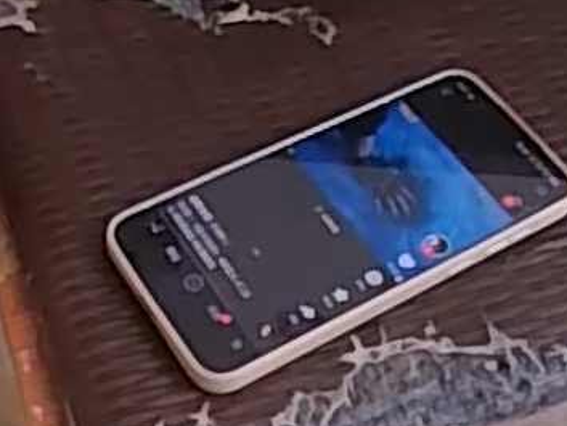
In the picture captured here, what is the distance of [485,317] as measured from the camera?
403 mm

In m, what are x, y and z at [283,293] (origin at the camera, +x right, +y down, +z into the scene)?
(0.000, 0.028, 0.393)

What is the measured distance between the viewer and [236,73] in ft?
1.561

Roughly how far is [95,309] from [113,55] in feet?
0.399

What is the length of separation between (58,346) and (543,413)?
0.174m

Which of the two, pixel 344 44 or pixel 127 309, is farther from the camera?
pixel 344 44

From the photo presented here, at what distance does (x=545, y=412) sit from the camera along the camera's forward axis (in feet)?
1.355

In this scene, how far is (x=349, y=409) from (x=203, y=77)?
16.1 cm

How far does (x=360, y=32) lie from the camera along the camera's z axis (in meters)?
0.494

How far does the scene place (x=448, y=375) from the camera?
0.392 m

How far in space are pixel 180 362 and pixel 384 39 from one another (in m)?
0.181

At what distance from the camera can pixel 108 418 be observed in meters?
0.372

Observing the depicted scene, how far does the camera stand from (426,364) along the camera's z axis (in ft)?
1.289

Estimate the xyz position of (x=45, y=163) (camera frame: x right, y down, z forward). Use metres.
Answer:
(-0.090, -0.019, 0.443)

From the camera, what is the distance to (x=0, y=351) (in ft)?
2.869

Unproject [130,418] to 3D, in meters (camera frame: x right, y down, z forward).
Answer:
(-0.049, 0.066, 0.371)

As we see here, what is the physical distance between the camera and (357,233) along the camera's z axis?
411 millimetres

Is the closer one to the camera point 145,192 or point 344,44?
point 145,192

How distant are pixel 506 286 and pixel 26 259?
174mm

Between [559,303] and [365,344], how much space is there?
7.3cm
